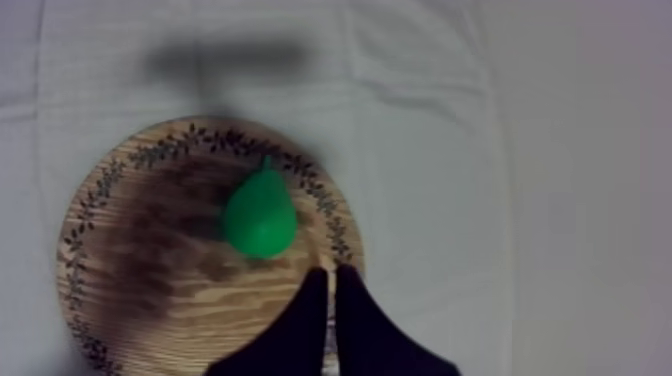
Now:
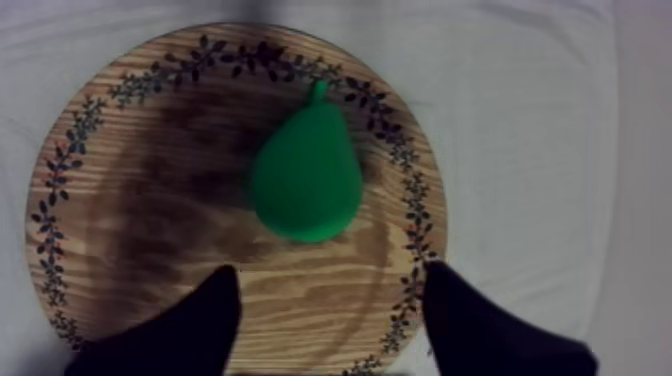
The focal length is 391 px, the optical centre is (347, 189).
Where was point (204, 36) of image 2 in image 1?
[192, 124]
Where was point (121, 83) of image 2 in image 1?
[137, 151]
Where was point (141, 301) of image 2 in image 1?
[140, 309]
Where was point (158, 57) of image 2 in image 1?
[163, 136]
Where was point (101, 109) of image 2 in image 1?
[122, 168]
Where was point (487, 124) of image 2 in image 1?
[389, 182]
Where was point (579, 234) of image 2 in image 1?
[483, 265]
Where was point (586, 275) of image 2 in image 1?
[498, 300]
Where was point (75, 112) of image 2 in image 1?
[104, 168]
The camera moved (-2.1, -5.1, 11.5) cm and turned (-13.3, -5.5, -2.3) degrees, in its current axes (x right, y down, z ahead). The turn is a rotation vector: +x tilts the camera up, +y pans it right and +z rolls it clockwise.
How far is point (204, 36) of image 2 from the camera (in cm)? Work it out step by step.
In image 1: (192, 124)
Lens distortion: too large to triangulate
Depth ≈ 20.7 cm
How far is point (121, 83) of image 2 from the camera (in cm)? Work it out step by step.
In image 1: (137, 151)
Lens distortion: too large to triangulate
Depth ≈ 19.8 cm
